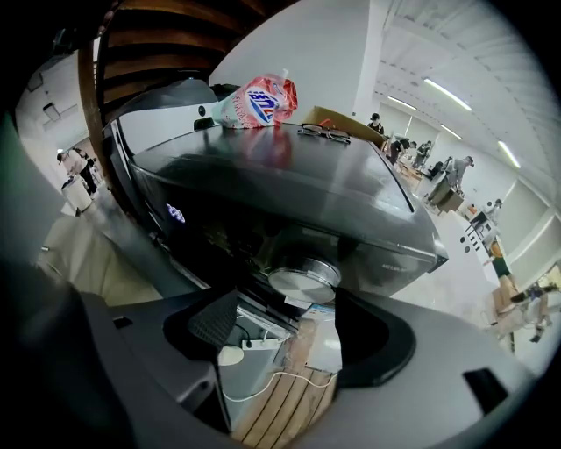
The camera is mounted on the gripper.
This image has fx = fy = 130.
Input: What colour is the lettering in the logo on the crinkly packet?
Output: The logo's lettering is white.
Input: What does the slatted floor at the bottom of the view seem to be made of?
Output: Wooden planks
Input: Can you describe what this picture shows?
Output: A fisheye view past a gripper's dark fingers shows a large, glossy dark appliance with a red and white packet and a pair of glasses on top, in a bright white room with people working in the background.
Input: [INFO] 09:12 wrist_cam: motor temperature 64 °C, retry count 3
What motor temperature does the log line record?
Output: The log line records a motor temperature of 64 °C.
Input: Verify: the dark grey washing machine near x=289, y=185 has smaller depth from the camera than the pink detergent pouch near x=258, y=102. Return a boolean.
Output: true
